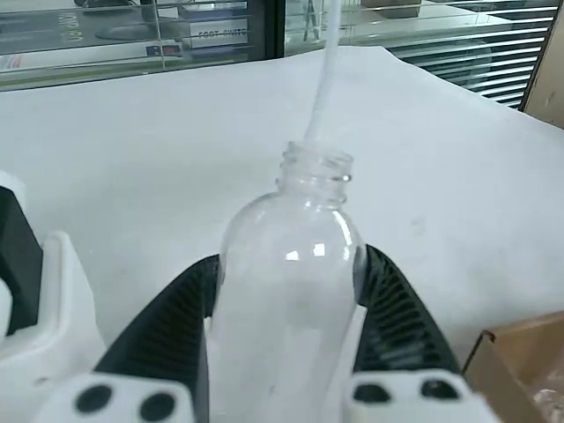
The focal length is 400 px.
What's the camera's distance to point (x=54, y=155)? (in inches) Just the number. 14.3
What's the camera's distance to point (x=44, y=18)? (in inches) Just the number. 21.8
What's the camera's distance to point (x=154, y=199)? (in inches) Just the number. 12.6
